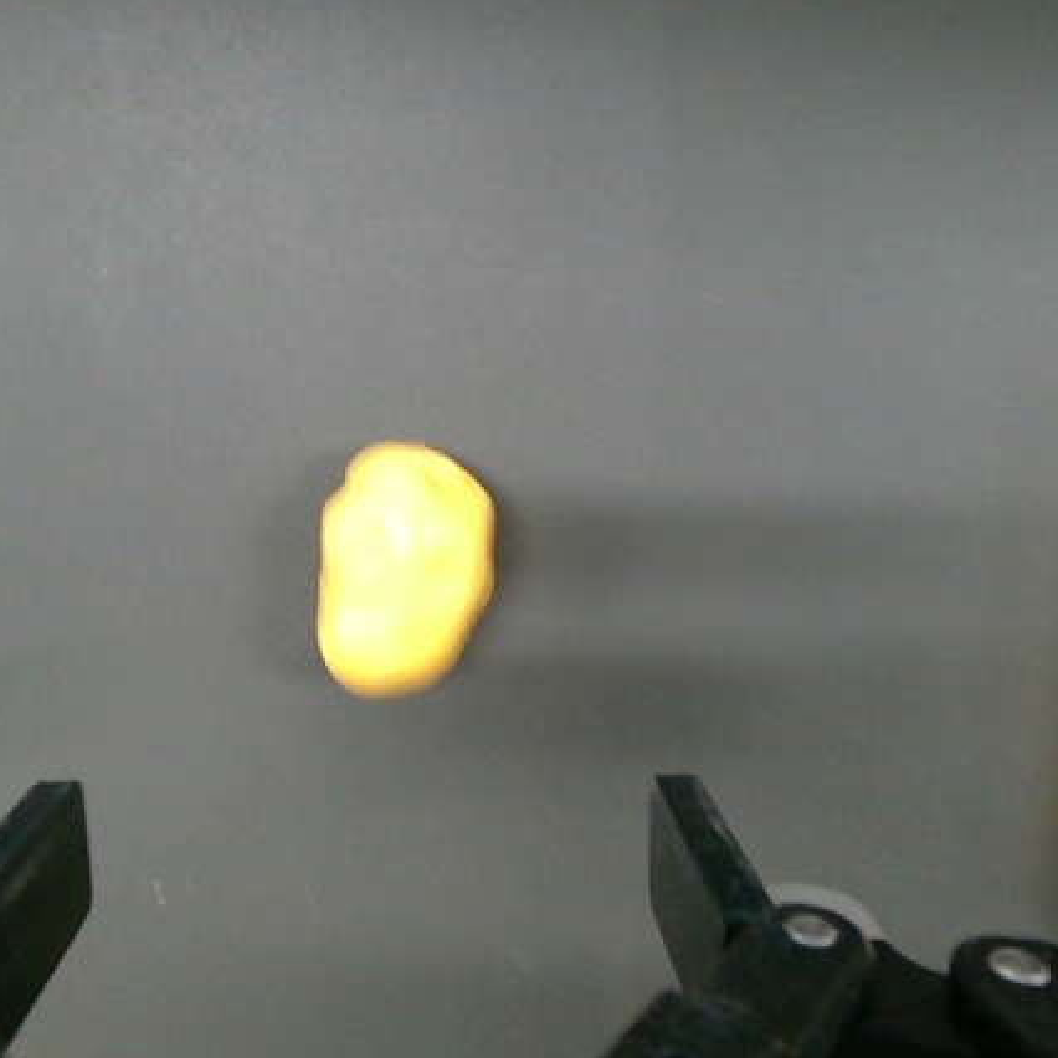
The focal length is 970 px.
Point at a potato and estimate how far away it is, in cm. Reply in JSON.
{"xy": [408, 569], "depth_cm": 33.9}
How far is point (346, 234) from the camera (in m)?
0.368
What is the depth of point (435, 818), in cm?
40.3
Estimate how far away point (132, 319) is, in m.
0.374
